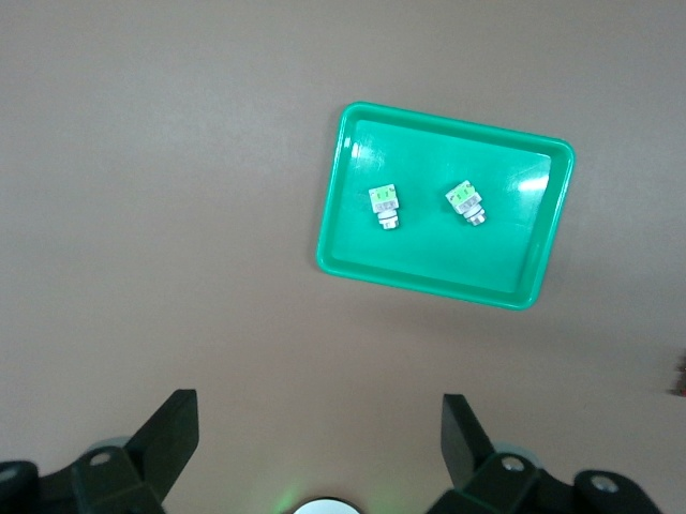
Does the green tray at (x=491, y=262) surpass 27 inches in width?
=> no
